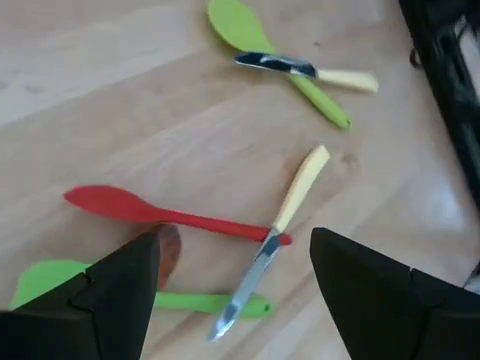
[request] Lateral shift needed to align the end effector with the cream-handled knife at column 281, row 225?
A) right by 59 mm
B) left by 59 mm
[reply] A
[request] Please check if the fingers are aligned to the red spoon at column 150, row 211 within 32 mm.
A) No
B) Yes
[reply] A
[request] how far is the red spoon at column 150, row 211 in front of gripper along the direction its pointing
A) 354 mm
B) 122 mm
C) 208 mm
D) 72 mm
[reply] B
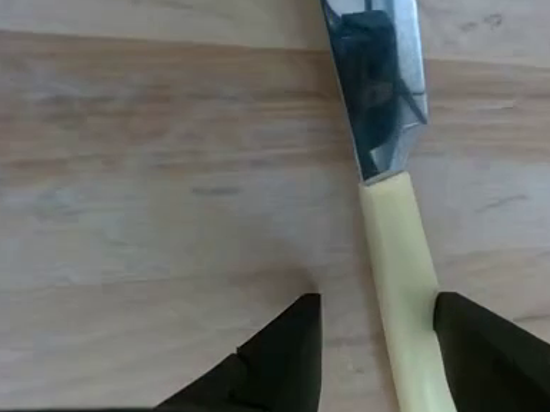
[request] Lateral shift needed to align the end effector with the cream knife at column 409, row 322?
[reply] right by 5 mm
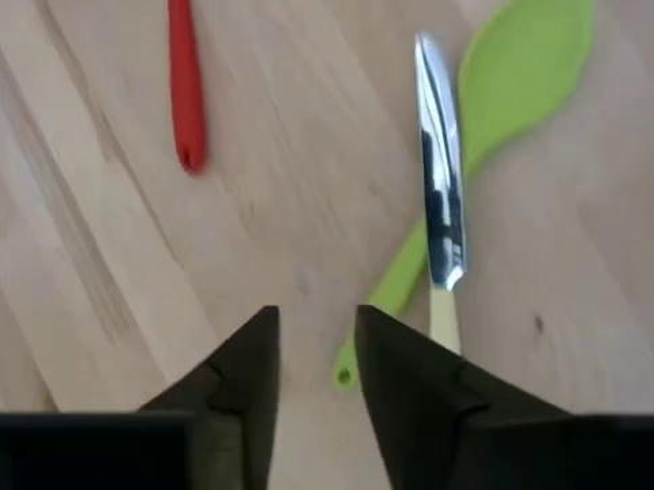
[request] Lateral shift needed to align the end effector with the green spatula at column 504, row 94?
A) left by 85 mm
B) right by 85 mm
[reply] B
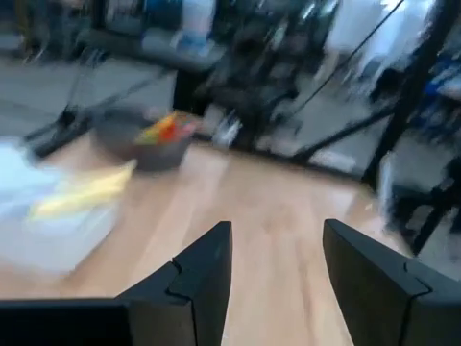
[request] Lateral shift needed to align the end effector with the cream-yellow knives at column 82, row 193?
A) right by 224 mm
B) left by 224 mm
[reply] B
